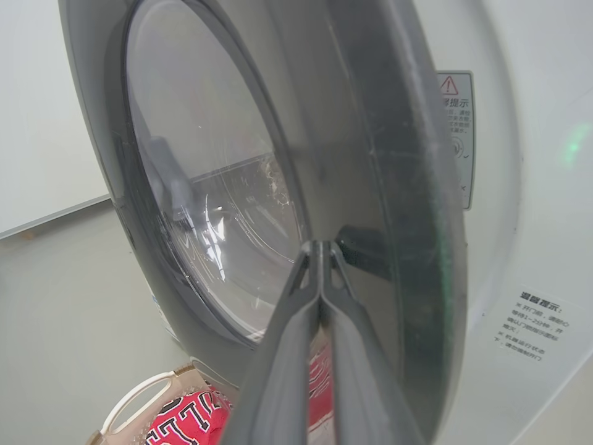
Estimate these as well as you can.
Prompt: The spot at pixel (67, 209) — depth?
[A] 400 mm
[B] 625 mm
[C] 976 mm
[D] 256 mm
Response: [C]

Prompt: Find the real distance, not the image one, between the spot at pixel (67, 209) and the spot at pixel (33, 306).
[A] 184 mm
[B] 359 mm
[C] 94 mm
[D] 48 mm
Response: [B]

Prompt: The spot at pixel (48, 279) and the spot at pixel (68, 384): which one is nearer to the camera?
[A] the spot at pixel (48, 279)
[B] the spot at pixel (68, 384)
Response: [B]

